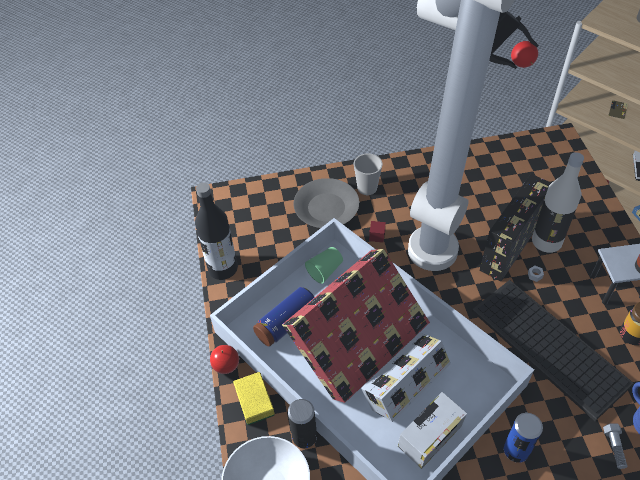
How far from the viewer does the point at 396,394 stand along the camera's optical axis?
1.47m

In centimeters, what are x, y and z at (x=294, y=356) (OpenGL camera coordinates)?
(-5.8, -26.7, -161.3)

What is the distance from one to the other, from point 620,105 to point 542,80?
97.1 centimetres

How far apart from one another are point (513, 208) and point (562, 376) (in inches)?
15.64

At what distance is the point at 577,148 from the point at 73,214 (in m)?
2.05

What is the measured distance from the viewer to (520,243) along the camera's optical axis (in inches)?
66.92

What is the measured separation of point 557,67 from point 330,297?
2.49 metres

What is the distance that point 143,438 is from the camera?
2.38 metres

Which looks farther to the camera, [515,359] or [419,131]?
[419,131]

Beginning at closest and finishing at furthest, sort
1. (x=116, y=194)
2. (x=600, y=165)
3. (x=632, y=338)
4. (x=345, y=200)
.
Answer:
(x=632, y=338) < (x=345, y=200) < (x=600, y=165) < (x=116, y=194)

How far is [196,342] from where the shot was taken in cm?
259.8

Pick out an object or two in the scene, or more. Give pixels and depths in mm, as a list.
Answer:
- plate (326,202): 1893 mm
- jar (279,314): 1607 mm

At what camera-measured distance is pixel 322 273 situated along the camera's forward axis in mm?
1686

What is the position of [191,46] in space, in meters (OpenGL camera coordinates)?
(-0.672, 1.012, -3.684)

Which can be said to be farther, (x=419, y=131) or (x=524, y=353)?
(x=419, y=131)

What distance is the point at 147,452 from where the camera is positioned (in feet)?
7.70

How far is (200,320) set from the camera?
265.5 centimetres

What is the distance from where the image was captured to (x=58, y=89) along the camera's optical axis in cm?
351.0
